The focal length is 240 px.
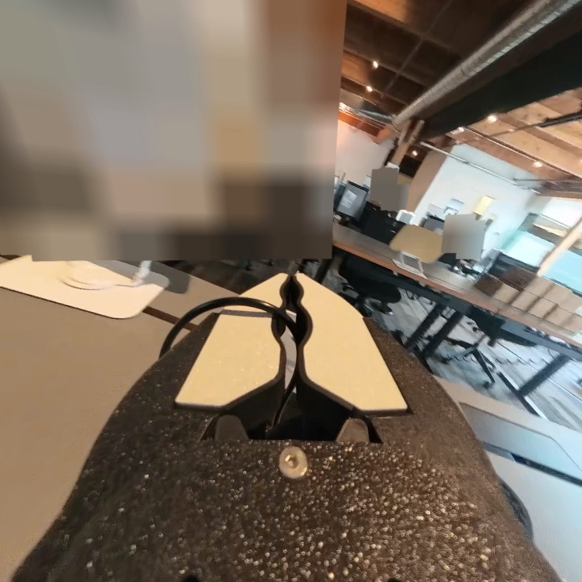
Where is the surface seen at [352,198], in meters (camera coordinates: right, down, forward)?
(0.589, -0.896, 2.356)

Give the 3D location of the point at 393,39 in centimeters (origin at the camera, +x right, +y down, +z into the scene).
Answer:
(169.2, -415.1, 402.6)

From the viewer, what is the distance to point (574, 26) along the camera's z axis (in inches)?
82.94

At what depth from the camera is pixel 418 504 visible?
4.5cm

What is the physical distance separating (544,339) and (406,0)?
4162mm

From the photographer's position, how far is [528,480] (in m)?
0.43

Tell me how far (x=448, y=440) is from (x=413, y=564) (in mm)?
28

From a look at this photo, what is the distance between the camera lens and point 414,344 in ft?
7.12

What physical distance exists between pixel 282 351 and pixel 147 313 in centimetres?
43.2

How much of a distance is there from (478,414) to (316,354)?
67.2cm

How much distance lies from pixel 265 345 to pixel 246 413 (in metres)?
0.02

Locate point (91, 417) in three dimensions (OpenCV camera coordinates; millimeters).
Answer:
(-220, 140, 269)

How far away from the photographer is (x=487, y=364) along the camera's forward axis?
233.2cm

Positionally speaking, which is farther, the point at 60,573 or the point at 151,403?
the point at 151,403

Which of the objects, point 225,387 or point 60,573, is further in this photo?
point 225,387

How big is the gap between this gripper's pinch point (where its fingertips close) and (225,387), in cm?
8.6

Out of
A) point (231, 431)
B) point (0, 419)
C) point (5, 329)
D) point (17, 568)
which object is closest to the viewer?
point (231, 431)

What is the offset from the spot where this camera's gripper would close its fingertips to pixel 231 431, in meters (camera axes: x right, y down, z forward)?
(-0.015, 0.041, -0.087)

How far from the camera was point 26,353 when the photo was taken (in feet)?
0.99

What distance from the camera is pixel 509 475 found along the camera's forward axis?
428 millimetres

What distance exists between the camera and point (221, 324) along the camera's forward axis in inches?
3.54

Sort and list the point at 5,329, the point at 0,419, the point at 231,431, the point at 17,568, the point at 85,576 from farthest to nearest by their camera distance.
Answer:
the point at 5,329 → the point at 0,419 → the point at 17,568 → the point at 231,431 → the point at 85,576

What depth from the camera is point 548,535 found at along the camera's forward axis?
0.36 m

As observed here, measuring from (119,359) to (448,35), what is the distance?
16.142 ft

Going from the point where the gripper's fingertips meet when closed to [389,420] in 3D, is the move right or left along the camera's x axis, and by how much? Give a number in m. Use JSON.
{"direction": "right", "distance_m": 0.024}

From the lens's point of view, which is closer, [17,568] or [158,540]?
[158,540]

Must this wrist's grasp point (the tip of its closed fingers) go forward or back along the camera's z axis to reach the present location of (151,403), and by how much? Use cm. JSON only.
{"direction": "back", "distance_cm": 8.1}
